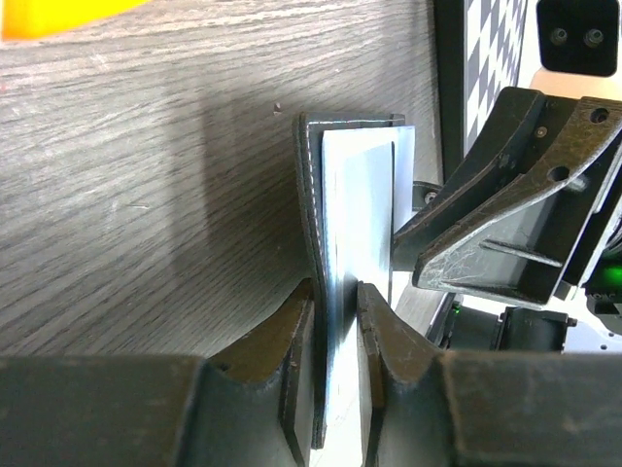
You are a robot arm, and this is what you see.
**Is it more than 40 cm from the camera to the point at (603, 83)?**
No

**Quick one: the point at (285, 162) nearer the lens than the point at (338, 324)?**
No

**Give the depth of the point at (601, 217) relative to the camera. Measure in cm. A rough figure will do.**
19 cm

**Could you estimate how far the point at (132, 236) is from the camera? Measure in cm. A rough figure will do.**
11 cm

